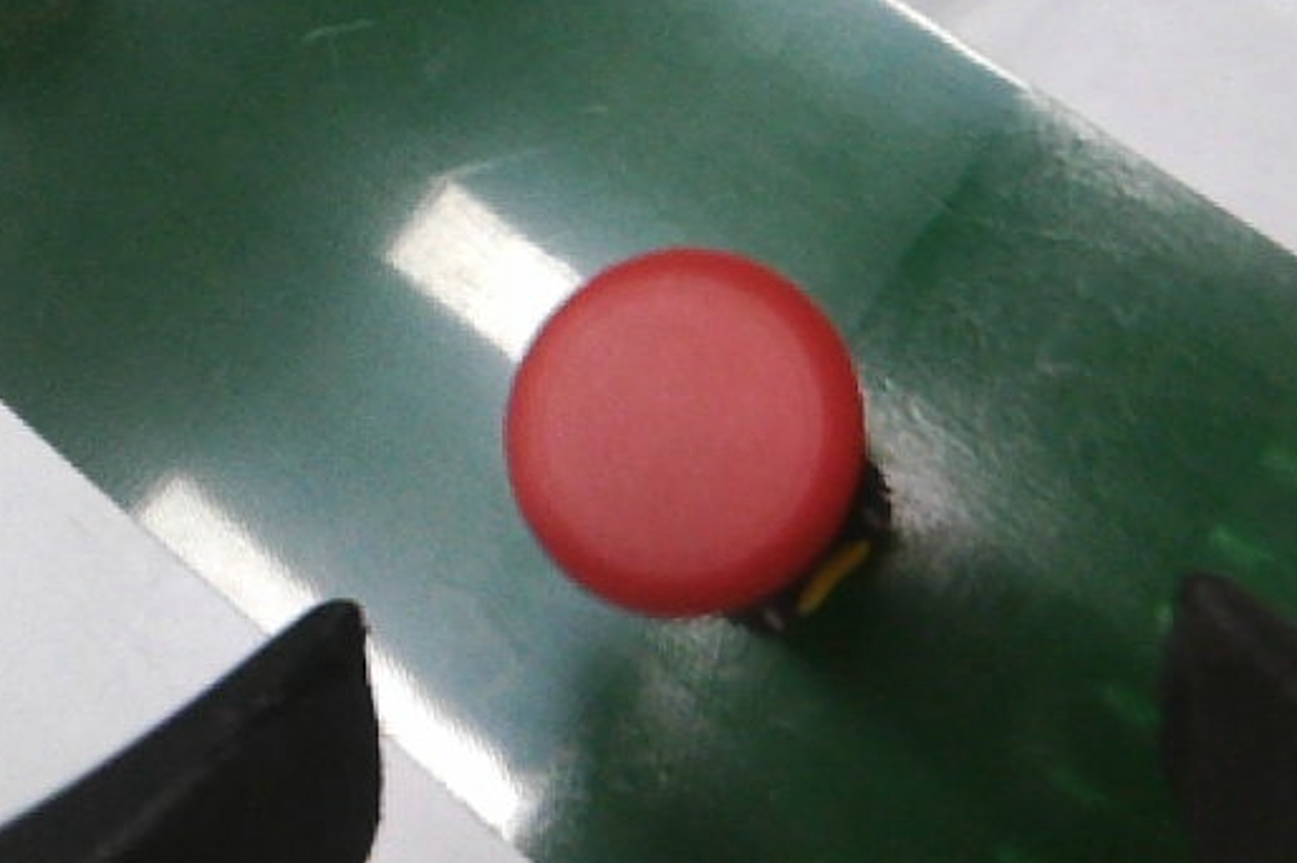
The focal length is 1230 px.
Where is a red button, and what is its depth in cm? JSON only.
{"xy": [682, 415], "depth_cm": 11.5}
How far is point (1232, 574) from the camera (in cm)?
18.3
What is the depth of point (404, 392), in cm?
19.8
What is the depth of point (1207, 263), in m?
0.192
